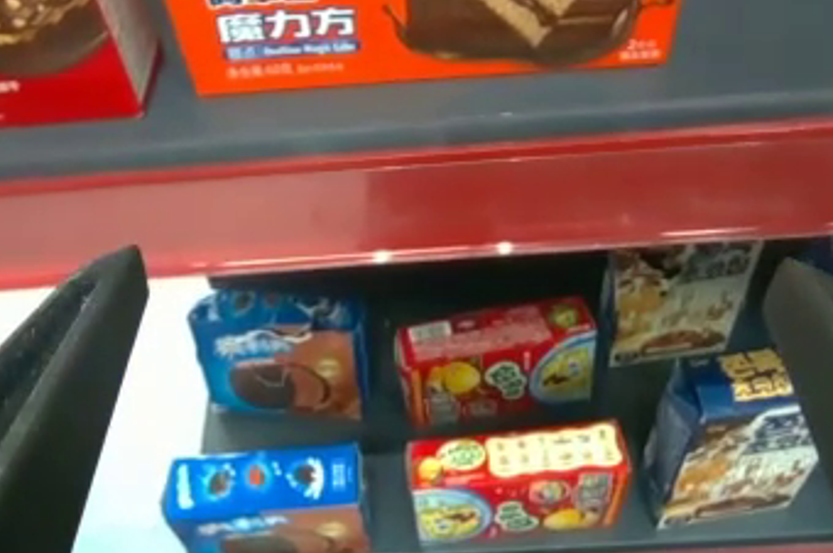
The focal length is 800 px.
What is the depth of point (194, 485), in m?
0.537
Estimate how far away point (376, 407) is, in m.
0.653
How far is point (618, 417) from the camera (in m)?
0.634
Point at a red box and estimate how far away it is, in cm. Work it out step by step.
Pixel: (493, 363)
Edge pixels: (399, 378), (595, 345)
Span in pixels = sqrt((595 - 399)^2 + (378 - 345)^2) = 199 px
Physical span: about 14.6 cm
Depth = focal length * physical span / span in pixels = 800 * 14.6 / 199 = 58.7 cm
